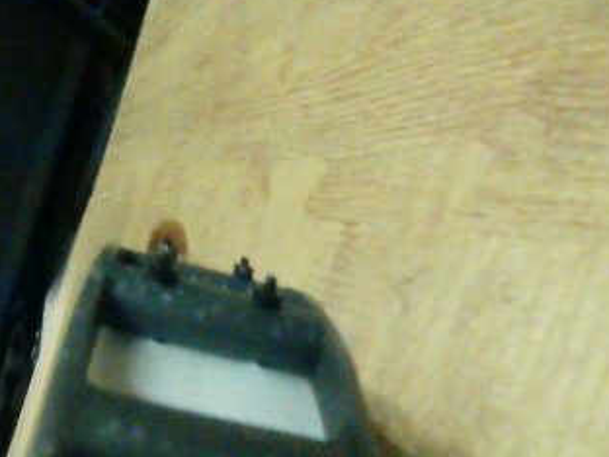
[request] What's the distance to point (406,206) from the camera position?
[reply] Looks like 15.3 centimetres.
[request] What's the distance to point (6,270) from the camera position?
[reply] Looks like 50.2 centimetres.
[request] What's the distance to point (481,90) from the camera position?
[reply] Looks like 14.7 centimetres.
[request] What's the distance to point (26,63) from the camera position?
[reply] Looks like 53.4 centimetres.
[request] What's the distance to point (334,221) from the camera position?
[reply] Looks like 17.6 centimetres.
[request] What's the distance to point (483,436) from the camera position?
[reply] Looks like 10.9 centimetres.
